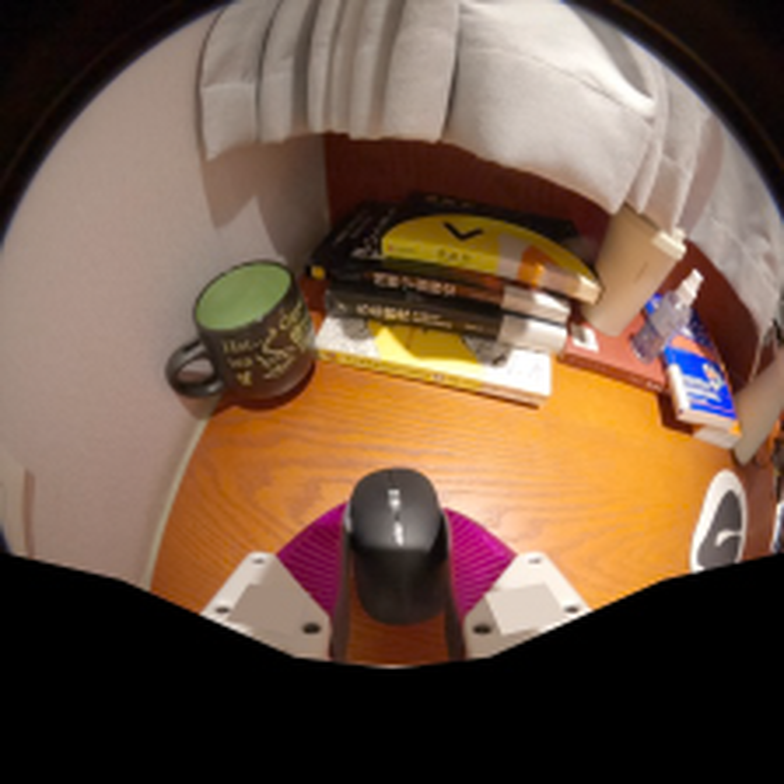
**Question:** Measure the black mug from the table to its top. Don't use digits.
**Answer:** ten centimetres

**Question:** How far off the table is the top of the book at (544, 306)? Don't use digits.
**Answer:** seven centimetres

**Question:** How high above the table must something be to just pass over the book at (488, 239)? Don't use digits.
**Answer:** nine centimetres

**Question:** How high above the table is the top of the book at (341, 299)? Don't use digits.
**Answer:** five centimetres

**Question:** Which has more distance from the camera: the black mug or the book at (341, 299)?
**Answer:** the book

